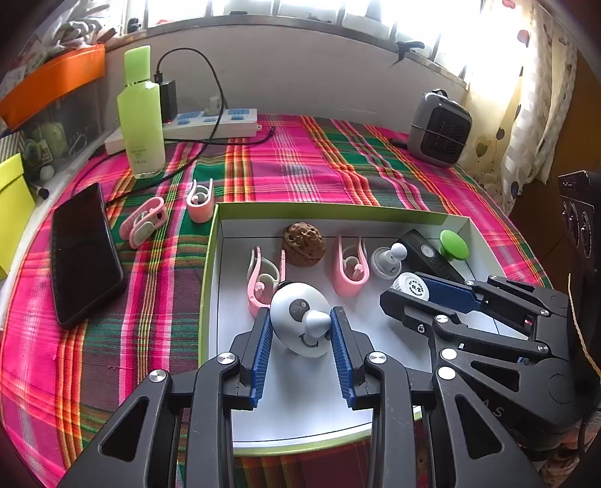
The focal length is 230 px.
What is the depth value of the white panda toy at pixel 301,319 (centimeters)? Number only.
11.0
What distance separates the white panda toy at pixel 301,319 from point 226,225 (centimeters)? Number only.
9.1
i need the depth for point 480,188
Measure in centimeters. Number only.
35.8
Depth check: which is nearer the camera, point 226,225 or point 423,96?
point 226,225
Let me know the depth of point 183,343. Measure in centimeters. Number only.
11.9
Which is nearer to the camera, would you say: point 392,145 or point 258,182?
point 258,182
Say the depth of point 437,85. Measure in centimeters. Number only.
42.4
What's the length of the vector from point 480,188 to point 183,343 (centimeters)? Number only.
53.9
